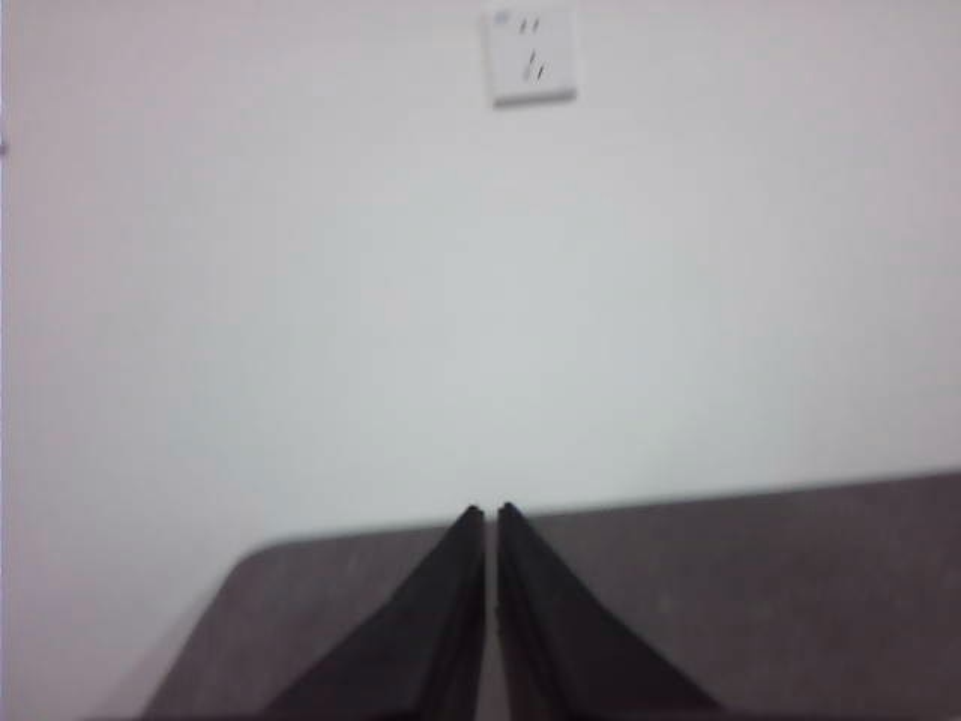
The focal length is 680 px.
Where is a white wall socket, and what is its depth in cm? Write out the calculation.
Location: (532, 54)
Endpoints: (484, 59), (573, 51)
Apparent size = sqrt((573 - 484)^2 + (59 - 51)^2) = 89 px
True size: about 9.0 cm
Distance from the camera = focal length * true size / apparent size = 680 * 9.0 / 89 = 68.8 cm
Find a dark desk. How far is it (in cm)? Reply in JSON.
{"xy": [783, 579], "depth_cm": 63.6}
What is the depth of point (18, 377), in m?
0.710
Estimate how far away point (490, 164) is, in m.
0.699
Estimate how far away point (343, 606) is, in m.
0.655
